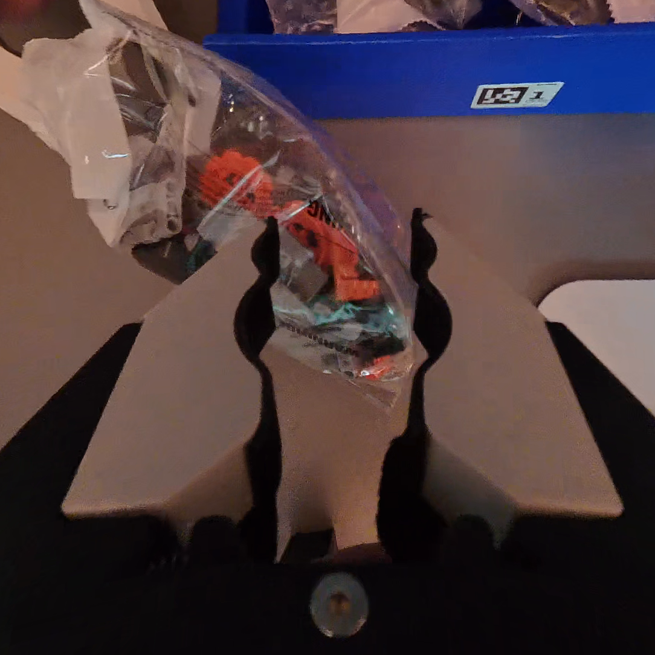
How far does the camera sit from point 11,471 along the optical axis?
0.071 m

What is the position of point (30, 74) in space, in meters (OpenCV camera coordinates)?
(-0.110, -0.095, 0.173)

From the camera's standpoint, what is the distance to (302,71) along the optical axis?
0.203m

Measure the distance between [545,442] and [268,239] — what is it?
0.077 m

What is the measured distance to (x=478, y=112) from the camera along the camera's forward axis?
259 millimetres

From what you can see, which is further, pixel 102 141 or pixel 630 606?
pixel 102 141

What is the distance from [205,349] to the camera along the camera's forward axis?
8.8cm

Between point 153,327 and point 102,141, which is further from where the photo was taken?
point 102,141

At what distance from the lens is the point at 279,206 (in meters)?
0.168

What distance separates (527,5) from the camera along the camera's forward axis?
17.5 centimetres

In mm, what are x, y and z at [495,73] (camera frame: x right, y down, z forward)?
(76, -116, 204)

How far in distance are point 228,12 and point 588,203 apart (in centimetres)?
21.7

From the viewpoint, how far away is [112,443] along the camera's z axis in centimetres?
7.3

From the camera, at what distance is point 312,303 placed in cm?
18.5

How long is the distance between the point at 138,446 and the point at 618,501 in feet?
0.215

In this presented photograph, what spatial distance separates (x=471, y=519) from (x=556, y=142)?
0.261 meters

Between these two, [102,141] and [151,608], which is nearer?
[151,608]
